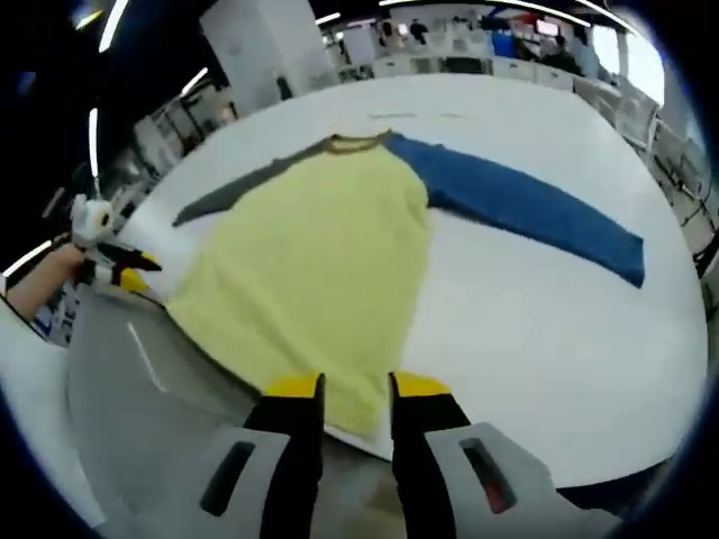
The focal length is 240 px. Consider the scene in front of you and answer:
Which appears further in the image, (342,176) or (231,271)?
(342,176)

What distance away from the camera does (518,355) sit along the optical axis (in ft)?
0.463

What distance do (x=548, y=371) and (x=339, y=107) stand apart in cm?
81.6

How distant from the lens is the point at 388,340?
181 mm

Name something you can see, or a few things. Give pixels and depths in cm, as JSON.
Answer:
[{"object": "brownish collar", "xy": [354, 143], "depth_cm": 40.3}, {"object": "blue sleeve", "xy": [529, 213], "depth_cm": 20.7}]

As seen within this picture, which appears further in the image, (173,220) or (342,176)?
(173,220)

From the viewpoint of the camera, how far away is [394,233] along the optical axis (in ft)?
0.797

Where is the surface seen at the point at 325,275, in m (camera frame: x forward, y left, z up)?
(0.238, 0.031, -0.006)

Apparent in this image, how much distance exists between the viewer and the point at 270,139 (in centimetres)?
62.9

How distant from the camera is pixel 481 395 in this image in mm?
135

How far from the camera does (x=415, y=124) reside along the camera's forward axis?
41.2 centimetres

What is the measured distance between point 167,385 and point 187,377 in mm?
42

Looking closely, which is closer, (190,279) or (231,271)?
(231,271)

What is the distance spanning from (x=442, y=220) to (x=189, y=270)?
39.4cm

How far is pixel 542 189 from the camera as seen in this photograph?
8.72 inches

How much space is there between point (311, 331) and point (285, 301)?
4.9 centimetres

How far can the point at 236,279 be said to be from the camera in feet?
0.913

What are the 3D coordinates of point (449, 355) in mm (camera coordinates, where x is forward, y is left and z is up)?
(161, -70, -64)
